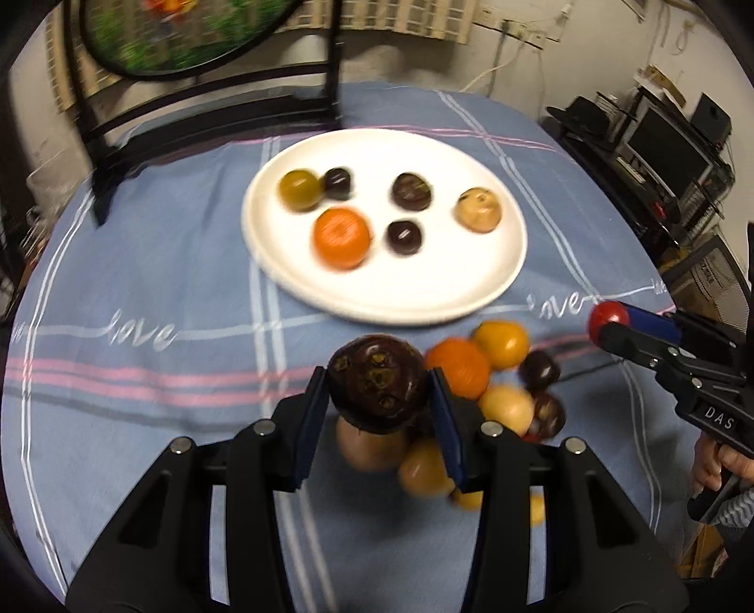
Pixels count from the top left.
Prompt: Any idea how wide the dark fruit at 404,235 is (inches)? Digits only.
Response: 1.1

Prompt: How far away does the white plate at 459,271 sit from the point where this was shot (inches)? Digits only.
Response: 9.5

Prompt: Give me the depth of the dark fruit at 404,235. Measure in inches. Digits only.
Response: 8.9

